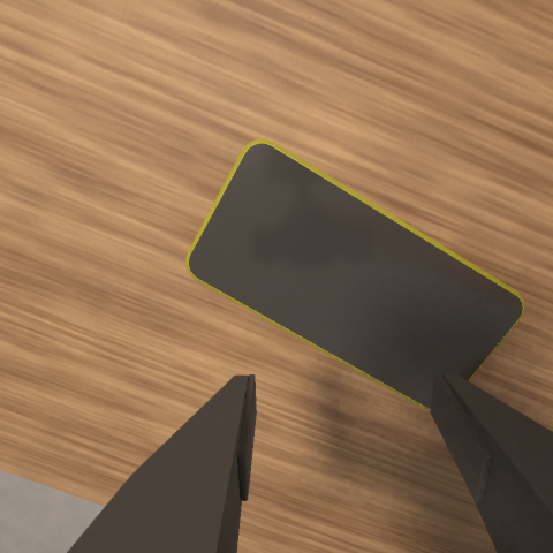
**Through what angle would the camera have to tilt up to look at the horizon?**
74 degrees.

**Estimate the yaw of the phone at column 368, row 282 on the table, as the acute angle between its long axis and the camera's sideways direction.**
30 degrees.

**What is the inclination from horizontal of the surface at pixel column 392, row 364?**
0 degrees.

